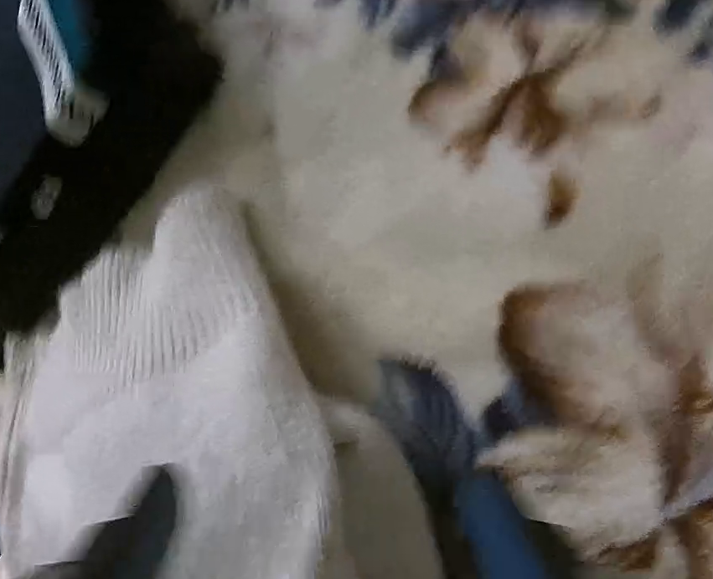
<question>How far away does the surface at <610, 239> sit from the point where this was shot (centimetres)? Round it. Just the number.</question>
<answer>11</answer>
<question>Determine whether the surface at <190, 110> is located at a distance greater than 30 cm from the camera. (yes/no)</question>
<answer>no</answer>
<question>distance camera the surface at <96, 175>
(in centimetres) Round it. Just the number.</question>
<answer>21</answer>
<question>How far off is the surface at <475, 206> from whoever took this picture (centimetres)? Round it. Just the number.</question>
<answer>13</answer>
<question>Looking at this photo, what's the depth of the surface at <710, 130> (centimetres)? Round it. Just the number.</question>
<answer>10</answer>
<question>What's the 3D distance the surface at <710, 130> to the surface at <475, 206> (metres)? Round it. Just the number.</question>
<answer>0.06</answer>
